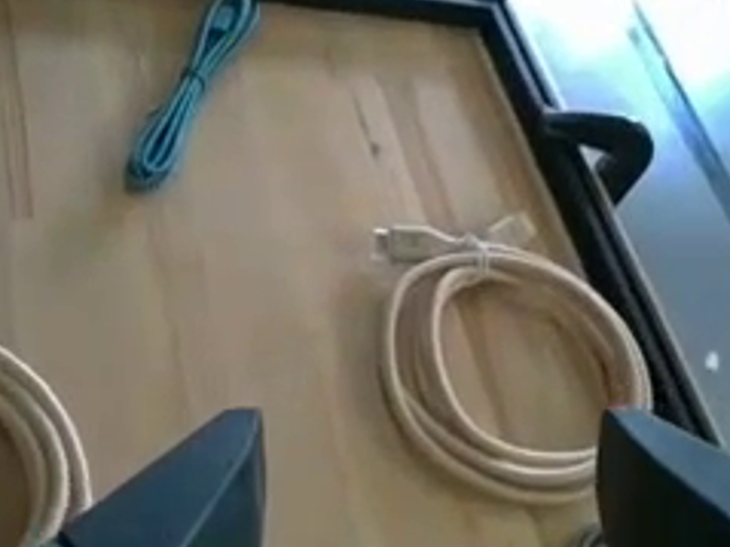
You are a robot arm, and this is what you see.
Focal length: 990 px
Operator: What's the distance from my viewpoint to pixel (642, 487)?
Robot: 9.2 centimetres
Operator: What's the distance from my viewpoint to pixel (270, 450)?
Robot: 43.4 centimetres
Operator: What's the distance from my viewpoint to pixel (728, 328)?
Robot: 194.6 centimetres
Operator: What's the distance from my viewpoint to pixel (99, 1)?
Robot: 56.0 centimetres
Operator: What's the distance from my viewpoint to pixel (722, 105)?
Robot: 243.3 centimetres
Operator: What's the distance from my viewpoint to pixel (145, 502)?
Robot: 8.0 centimetres
